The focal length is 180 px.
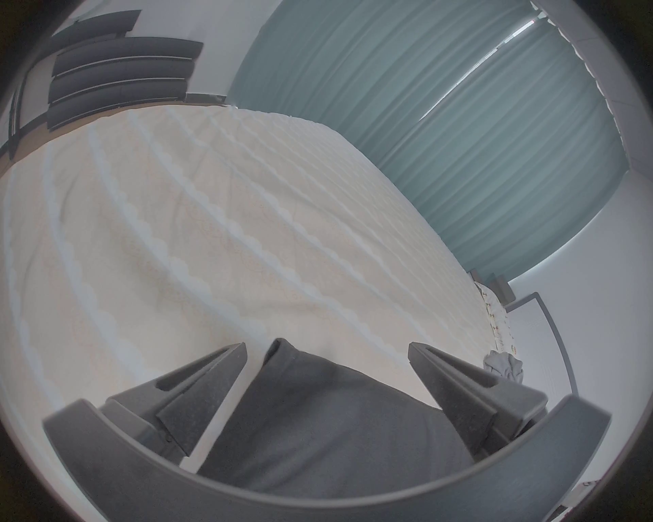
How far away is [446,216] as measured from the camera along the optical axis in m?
1.23

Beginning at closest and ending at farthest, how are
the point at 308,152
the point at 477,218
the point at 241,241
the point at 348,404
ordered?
the point at 348,404
the point at 241,241
the point at 308,152
the point at 477,218

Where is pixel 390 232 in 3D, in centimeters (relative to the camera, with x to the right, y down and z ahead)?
(17.5, -7.9, 45.5)

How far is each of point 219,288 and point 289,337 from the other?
7.6cm

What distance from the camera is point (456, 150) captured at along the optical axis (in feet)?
3.11

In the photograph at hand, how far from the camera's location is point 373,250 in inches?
13.18

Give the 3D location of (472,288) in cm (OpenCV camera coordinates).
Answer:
(98.6, 17.6, 96.4)

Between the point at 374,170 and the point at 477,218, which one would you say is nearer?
the point at 374,170

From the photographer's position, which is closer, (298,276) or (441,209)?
(298,276)

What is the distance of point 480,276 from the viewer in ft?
4.60

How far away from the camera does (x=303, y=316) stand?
17.4 cm

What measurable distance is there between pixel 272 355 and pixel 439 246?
1.00 m

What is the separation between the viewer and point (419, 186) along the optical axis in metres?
1.20

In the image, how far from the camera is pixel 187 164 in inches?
7.08

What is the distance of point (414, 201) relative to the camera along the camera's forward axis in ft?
4.17

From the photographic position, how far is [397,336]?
24.1 cm

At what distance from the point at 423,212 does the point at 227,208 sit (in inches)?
57.76

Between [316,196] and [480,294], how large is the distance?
1496 mm

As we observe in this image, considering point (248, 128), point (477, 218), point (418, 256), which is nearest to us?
point (248, 128)

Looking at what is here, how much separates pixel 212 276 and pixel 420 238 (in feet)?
2.33

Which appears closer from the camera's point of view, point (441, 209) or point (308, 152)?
point (308, 152)

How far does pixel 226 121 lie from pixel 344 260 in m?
0.38

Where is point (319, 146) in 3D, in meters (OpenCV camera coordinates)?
(-0.017, -0.386, 0.531)
